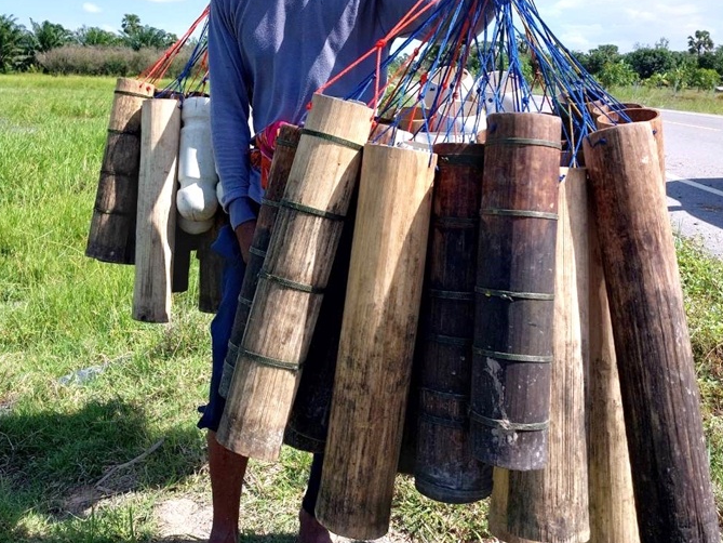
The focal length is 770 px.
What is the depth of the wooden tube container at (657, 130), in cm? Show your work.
Endpoints: (623, 104), (663, 174)
Physical size ~ 17.5 cm
Size in the image = sqrt((663 - 623)**2 + (174 - 104)**2) = 81 px
Distance from the camera = focal length * physical size / size in the image = 770 * 17.5 / 81 = 166.4 cm
